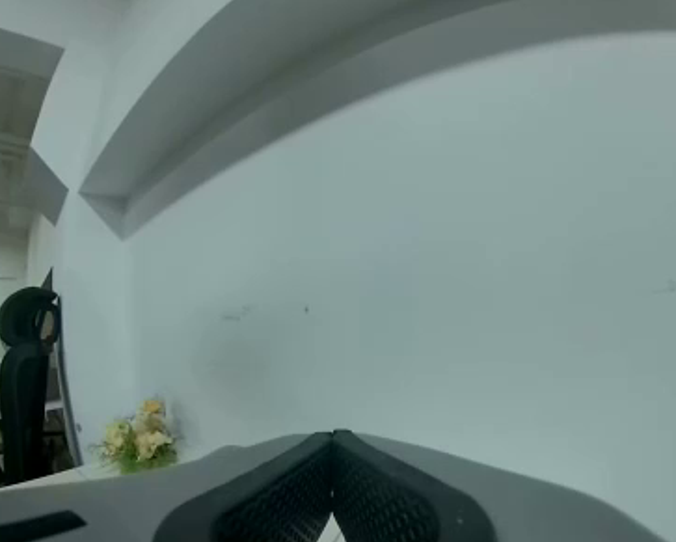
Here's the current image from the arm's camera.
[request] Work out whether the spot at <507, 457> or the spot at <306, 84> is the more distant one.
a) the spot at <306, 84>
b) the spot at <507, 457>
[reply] a
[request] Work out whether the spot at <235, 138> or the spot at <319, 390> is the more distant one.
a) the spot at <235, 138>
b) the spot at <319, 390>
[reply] a
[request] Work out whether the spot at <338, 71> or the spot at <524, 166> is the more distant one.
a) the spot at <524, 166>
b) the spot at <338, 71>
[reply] b
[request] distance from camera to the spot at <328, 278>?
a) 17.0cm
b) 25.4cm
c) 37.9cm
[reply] c
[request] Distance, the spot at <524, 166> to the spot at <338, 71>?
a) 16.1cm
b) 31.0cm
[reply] b
